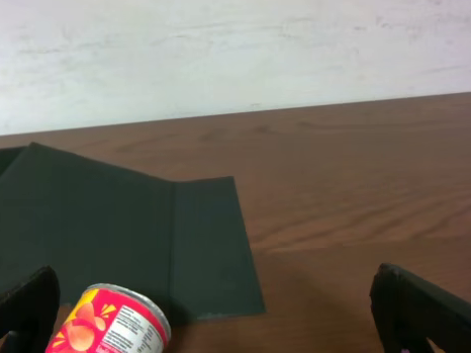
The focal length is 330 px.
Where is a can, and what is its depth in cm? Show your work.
Position in the image: (115, 323)
Endpoints: (67, 318), (166, 318)
Size in pixels = 166 − 67 = 99 px
True size ≈ 6.1 cm
Depth = focal length × true size / size in pixels = 330 × 6.1 / 99 = 20.3 cm
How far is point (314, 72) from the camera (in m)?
0.588
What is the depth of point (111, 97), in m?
0.597
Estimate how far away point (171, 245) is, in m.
0.337
